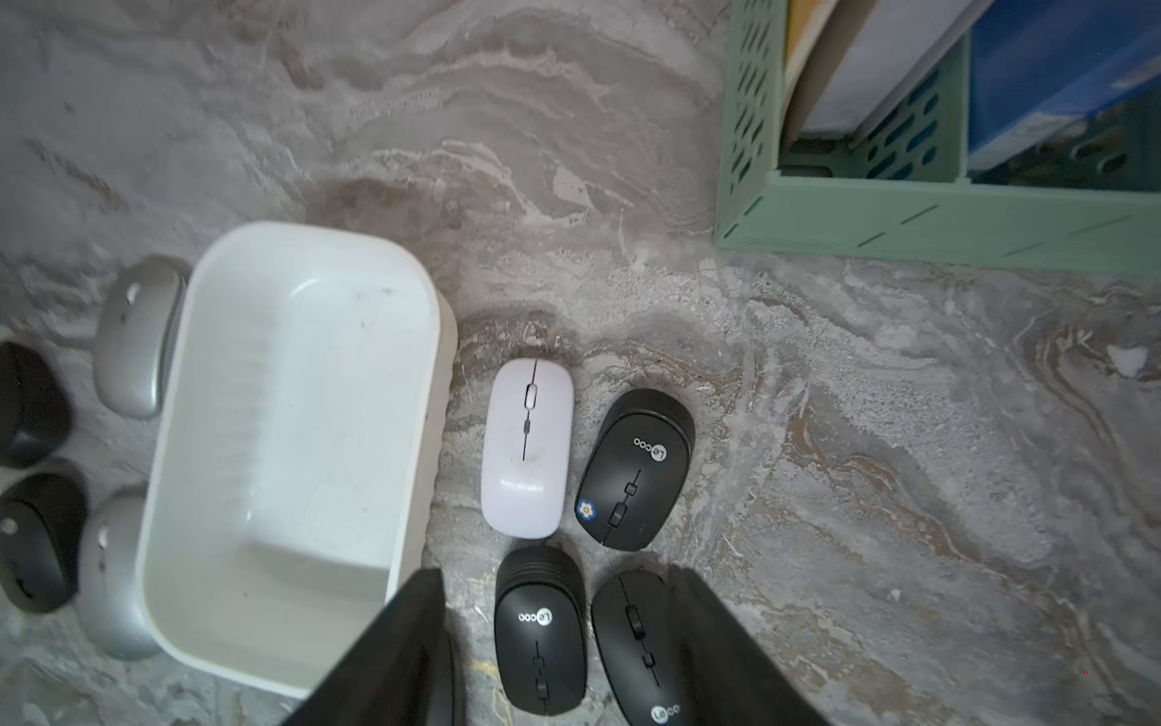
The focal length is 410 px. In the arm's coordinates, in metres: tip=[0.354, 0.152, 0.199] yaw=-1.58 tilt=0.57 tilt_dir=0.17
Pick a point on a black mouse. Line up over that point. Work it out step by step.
Black mouse: pixel (638, 462)
Going straight down, the gripper lands at: (589, 470)
Offset right in the picture ≈ 0.030 m
Offset up in the picture ≈ 0.007 m
Picture right, in the arm's axes = (cos(yaw), sin(yaw)) = (cos(-1.58), sin(-1.58)) = (-0.009, -1.000)
Picture up, in the arm's axes = (-sin(yaw), cos(yaw)) = (1.000, -0.009)
Move = offset right · picture right + offset up · picture up = 0.030 · (-0.009, -1.000) + 0.007 · (1.000, -0.009) = (0.007, -0.030) m
Goal = tip + move = (0.354, 0.152) + (0.007, -0.030) = (0.361, 0.122) m
Distance to move = √(0.007² + (-0.030)²) = 0.031 m
Lined up already (within 0.02 m)? 0.031 ≥ 0.02, so no
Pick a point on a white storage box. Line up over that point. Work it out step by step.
White storage box: pixel (284, 530)
Going straight down, the gripper lands at: (589, 470)
Offset right in the picture ≈ -0.226 m
Offset up in the picture ≈ -0.048 m
Picture right, in the arm's axes = (cos(yaw), sin(yaw)) = (cos(-1.58), sin(-1.58)) = (-0.009, -1.000)
Picture up, in the arm's axes = (-sin(yaw), cos(yaw)) = (1.000, -0.009)
Move = offset right · picture right + offset up · picture up = -0.226 · (-0.009, -1.000) + (-0.048) · (1.000, -0.009) = (-0.046, 0.226) m
Goal = tip + move = (0.354, 0.152) + (-0.046, 0.226) = (0.308, 0.378) m
Distance to move = √((-0.046)² + 0.226²) = 0.231 m
Lined up already (within 0.02 m)? 0.231 ≥ 0.02, so no
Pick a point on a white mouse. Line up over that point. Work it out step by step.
White mouse: pixel (530, 404)
Going straight down, the gripper lands at: (589, 470)
Offset right in the picture ≈ -0.039 m
Offset up in the picture ≈ 0.040 m
Picture right, in the arm's axes = (cos(yaw), sin(yaw)) = (cos(-1.58), sin(-1.58)) = (-0.009, -1.000)
Picture up, in the arm's axes = (-sin(yaw), cos(yaw)) = (1.000, -0.009)
Move = offset right · picture right + offset up · picture up = -0.039 · (-0.009, -1.000) + 0.040 · (1.000, -0.009) = (0.040, 0.039) m
Goal = tip + move = (0.354, 0.152) + (0.040, 0.039) = (0.394, 0.191) m
Distance to move = √(0.040² + 0.039²) = 0.056 m
Lined up already (within 0.02 m)? 0.056 ≥ 0.02, so no
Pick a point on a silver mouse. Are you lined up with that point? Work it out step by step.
Silver mouse: pixel (143, 304)
Going straight down, the gripper lands at: (589, 470)
Offset right in the picture ≈ -0.346 m
Offset up in the picture ≈ 0.110 m
Picture right, in the arm's axes = (cos(yaw), sin(yaw)) = (cos(-1.58), sin(-1.58)) = (-0.009, -1.000)
Picture up, in the arm's axes = (-sin(yaw), cos(yaw)) = (1.000, -0.009)
Move = offset right · picture right + offset up · picture up = -0.346 · (-0.009, -1.000) + 0.110 · (1.000, -0.009) = (0.113, 0.345) m
Goal = tip + move = (0.354, 0.152) + (0.113, 0.345) = (0.467, 0.497) m
Distance to move = √(0.113² + 0.345²) = 0.363 m
Lined up (within 0.02 m)? 0.363 ≥ 0.02, so no
